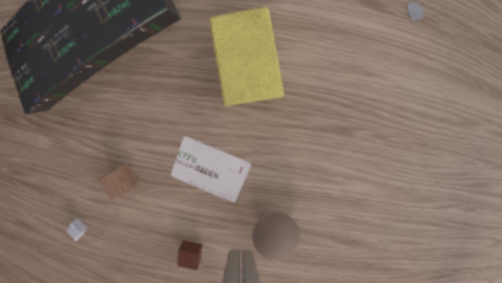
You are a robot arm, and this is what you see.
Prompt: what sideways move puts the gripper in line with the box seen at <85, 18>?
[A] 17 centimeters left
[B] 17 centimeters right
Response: A

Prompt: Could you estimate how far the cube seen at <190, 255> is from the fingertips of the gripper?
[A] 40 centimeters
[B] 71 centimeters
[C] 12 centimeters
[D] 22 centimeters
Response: D

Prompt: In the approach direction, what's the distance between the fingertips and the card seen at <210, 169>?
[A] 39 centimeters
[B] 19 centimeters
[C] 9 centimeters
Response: B

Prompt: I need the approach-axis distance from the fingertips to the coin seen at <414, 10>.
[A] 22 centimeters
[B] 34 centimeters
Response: A

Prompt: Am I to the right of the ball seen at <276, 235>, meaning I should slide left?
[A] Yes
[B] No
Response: B

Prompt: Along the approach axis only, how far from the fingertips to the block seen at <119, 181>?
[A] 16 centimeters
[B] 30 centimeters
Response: A

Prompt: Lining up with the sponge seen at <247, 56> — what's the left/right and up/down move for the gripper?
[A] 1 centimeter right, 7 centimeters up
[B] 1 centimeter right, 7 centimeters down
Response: A

